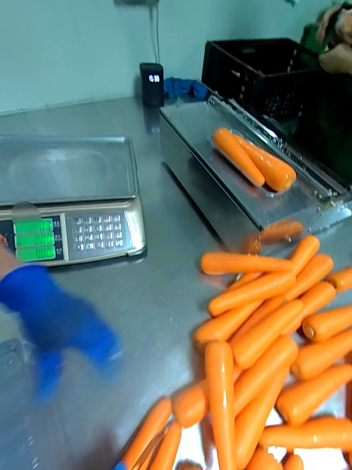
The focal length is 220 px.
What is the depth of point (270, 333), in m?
0.393
